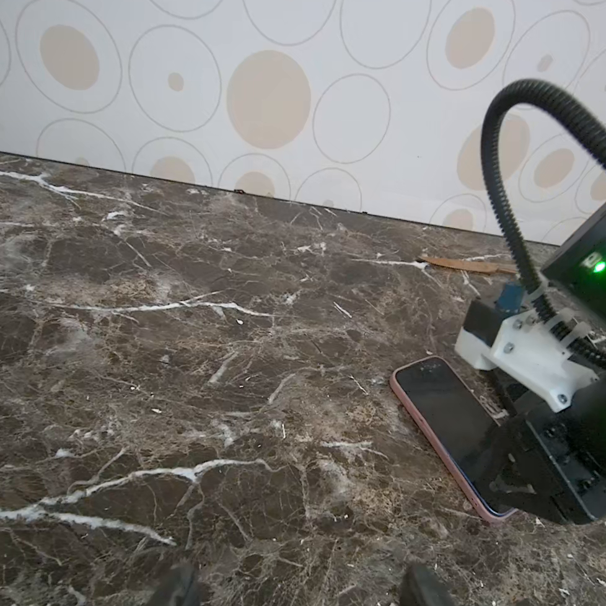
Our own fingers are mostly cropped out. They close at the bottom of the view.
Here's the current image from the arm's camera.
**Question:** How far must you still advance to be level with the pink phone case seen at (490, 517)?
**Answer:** 18.6 cm

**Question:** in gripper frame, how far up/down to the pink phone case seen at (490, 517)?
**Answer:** Down by 17.8 cm

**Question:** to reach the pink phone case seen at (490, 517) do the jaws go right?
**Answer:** Yes

